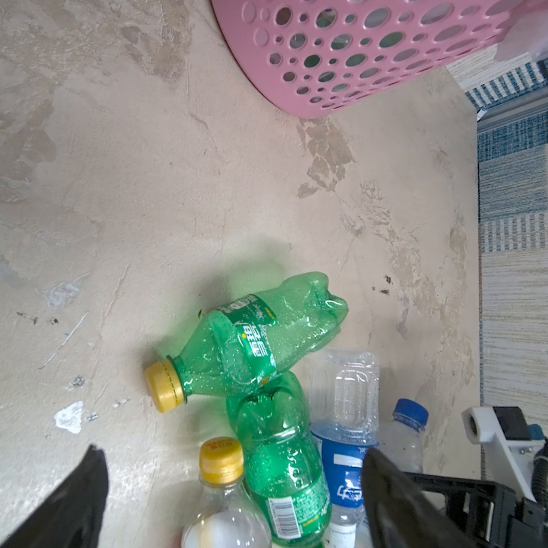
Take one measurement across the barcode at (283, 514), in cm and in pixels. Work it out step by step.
True size ≈ 3.0 cm
Endpoints: (279, 498), (289, 539)
Size in pixels = √((289 - 279)² + (539 - 498)²) = 42 px
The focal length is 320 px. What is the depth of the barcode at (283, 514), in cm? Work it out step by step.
Depth = focal length · true size / size in pixels = 320 · 3.0 / 42 = 22.9 cm
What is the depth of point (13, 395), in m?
0.180
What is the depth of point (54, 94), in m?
0.200
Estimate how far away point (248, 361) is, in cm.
21.6
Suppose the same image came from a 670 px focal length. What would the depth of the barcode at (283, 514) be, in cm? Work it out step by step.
Depth = focal length · true size / size in pixels = 670 · 3.0 / 42 = 47.9 cm
